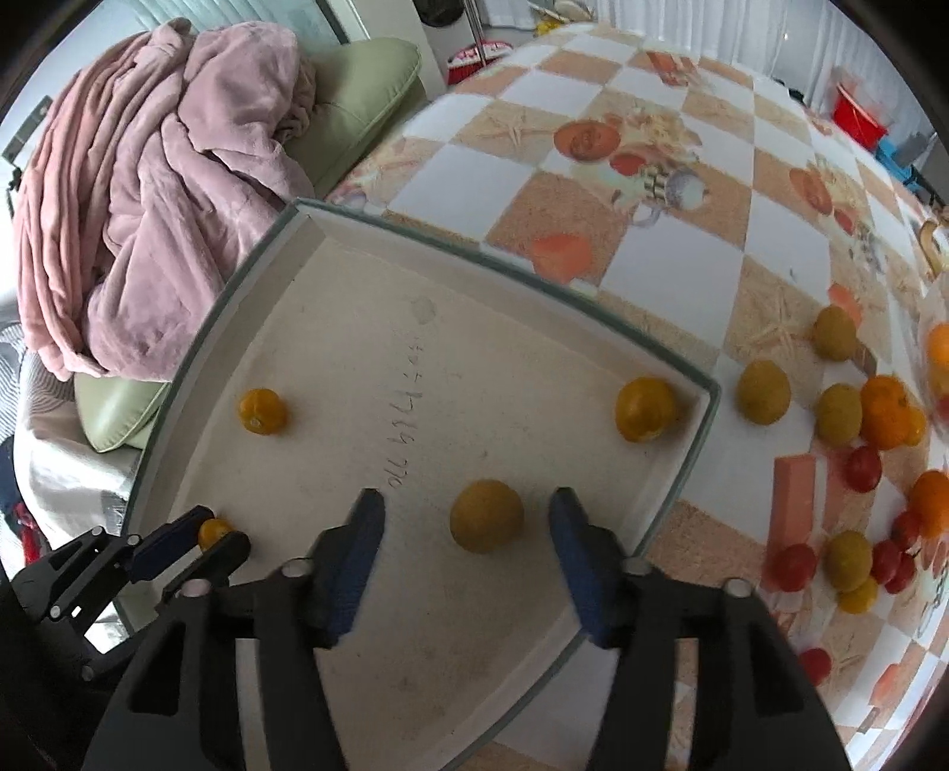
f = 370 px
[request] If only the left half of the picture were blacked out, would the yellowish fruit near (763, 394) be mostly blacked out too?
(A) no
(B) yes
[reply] (A) no
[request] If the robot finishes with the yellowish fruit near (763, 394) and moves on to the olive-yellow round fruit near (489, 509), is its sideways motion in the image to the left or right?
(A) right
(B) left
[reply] (B) left
